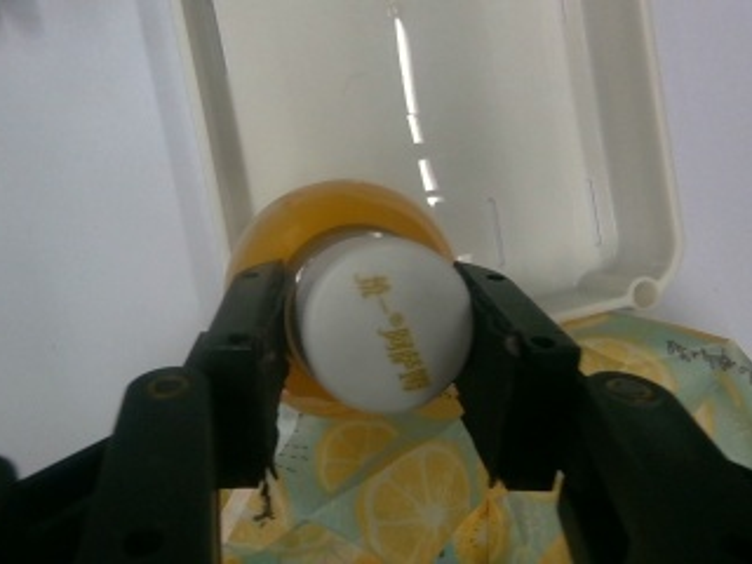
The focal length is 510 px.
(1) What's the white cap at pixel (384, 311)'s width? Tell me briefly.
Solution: I'd estimate 3.1 centimetres.
